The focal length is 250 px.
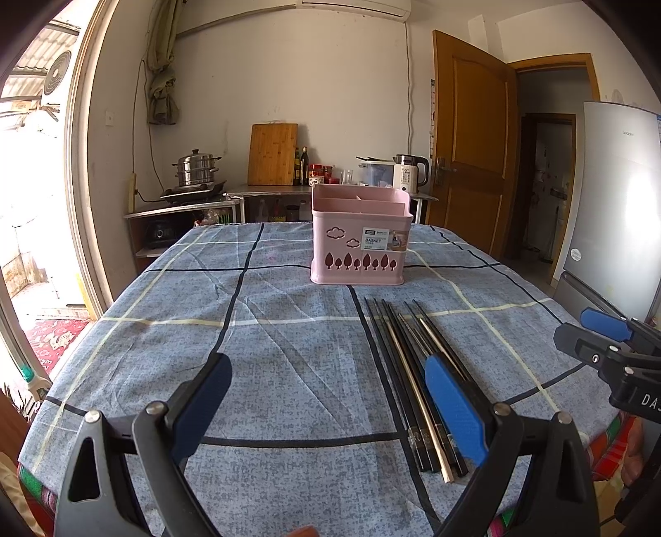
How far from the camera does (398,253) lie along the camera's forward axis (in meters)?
0.370

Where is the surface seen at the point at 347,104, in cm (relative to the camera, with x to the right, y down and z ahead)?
(14.0, -123.6, 143.1)

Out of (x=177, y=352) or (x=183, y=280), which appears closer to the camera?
(x=177, y=352)

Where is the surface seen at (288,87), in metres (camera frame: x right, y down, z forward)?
(-0.262, -1.332, 1.327)

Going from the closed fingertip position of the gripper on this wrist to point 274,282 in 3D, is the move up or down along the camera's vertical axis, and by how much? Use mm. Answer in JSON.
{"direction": "up", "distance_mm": 37}

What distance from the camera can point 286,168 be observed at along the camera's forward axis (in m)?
1.522

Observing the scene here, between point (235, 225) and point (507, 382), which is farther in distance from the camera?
point (235, 225)

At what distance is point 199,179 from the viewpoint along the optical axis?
1238 millimetres

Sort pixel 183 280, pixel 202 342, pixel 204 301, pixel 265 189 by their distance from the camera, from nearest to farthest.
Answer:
pixel 202 342 < pixel 204 301 < pixel 183 280 < pixel 265 189

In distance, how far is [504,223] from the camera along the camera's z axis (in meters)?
1.597

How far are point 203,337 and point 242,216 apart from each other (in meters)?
1.140

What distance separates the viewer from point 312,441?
0.517ft

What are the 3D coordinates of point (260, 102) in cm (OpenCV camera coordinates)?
(-45.0, -122.7, 135.0)

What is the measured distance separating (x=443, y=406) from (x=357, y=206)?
0.338 meters

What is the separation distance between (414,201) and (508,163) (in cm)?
91.6

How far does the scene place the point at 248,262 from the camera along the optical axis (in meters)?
0.436

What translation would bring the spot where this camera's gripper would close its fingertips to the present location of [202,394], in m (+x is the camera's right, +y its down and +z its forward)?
(-0.043, 0.004, -0.055)

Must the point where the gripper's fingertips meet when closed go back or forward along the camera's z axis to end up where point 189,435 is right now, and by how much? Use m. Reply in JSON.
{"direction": "back", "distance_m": 0.069}

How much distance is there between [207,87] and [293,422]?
1971 millimetres

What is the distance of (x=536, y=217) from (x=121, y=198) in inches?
174.75

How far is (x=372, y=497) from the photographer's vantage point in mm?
117

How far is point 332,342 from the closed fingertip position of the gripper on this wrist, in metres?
0.131

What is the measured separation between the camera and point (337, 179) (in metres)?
1.562

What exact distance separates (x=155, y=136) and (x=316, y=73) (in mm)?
1201

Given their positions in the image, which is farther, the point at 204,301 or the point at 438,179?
the point at 438,179

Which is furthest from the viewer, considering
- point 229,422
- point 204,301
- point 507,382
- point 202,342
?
point 204,301

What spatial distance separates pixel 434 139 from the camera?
1298 millimetres
